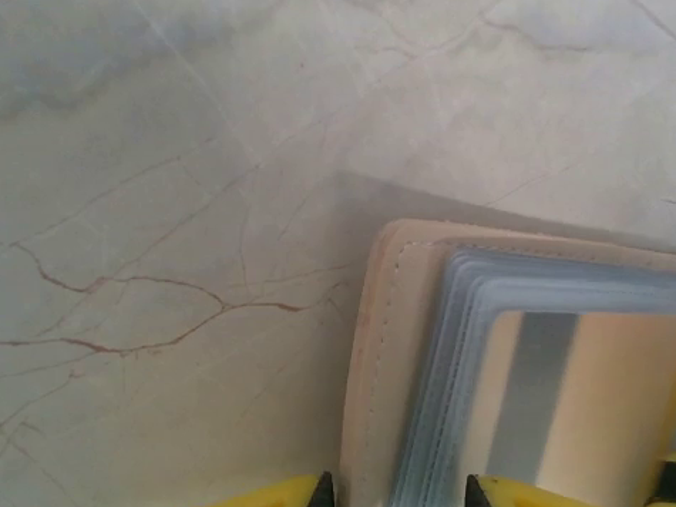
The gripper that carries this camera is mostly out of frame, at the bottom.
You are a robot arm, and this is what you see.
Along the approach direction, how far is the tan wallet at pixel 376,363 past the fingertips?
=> Roughly 0.9 cm ahead of the tips.
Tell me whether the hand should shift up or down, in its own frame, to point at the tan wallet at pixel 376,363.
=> Move up.
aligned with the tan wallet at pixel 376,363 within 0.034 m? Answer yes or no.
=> yes
